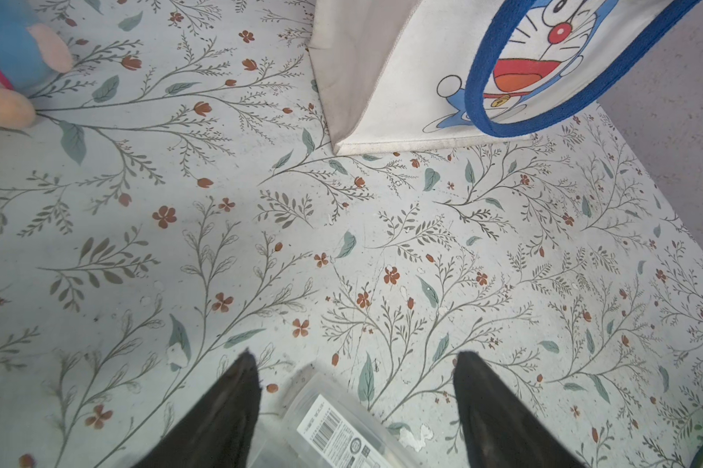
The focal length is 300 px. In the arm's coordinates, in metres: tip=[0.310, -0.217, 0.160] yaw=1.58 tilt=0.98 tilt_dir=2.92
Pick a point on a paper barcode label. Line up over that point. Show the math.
Paper barcode label: pixel (331, 435)
Going straight down, the gripper lands at: (300, 364)
Offset right in the image ~ 0.022 m
Offset up in the image ~ -0.040 m
Image right, in the arm's axes = (cos(yaw), sin(yaw)) = (cos(1.58), sin(1.58)) = (-0.009, 1.000)
Image up, in the arm's axes = (-sin(yaw), cos(yaw)) = (-1.000, -0.009)
Move = offset right * image right + offset up * image up = 0.022 * (-0.009, 1.000) + (-0.040) * (-1.000, -0.009) = (0.040, 0.022) m
New position = tip + move = (0.310, -0.217) + (0.040, 0.022) = (0.350, -0.195) m
Distance to move = sqrt(0.040**2 + 0.022**2) = 0.046 m
Lined up already (within 0.02 m)? 0.046 >= 0.02, so no
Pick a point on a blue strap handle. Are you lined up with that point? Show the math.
Blue strap handle: pixel (621, 65)
Going straight down, the gripper lands at: (300, 364)
Offset right in the image ~ 0.246 m
Offset up in the image ~ 0.222 m
Image right, in the arm's axes = (cos(yaw), sin(yaw)) = (cos(1.58), sin(1.58)) = (-0.009, 1.000)
Image up, in the arm's axes = (-sin(yaw), cos(yaw)) = (-1.000, -0.009)
Move = offset right * image right + offset up * image up = 0.246 * (-0.009, 1.000) + 0.222 * (-1.000, -0.009) = (-0.224, 0.244) m
New position = tip + move = (0.310, -0.217) + (-0.224, 0.244) = (0.086, 0.027) m
Distance to move = sqrt((-0.224)**2 + 0.244**2) = 0.331 m
Lined up (within 0.02 m)? 0.331 >= 0.02, so no
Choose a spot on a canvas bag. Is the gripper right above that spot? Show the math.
Canvas bag: pixel (462, 51)
Going straight down, the gripper lands at: (300, 364)
Offset right in the image ~ 0.086 m
Offset up in the image ~ 0.198 m
Image right, in the arm's axes = (cos(yaw), sin(yaw)) = (cos(1.58), sin(1.58)) = (-0.009, 1.000)
Image up, in the arm's axes = (-sin(yaw), cos(yaw)) = (-1.000, -0.009)
Move = offset right * image right + offset up * image up = 0.086 * (-0.009, 1.000) + 0.198 * (-1.000, -0.009) = (-0.199, 0.084) m
New position = tip + move = (0.310, -0.217) + (-0.199, 0.084) = (0.111, -0.133) m
Distance to move = sqrt((-0.199)**2 + 0.084**2) = 0.216 m
Lined up (within 0.02 m)? 0.216 >= 0.02, so no
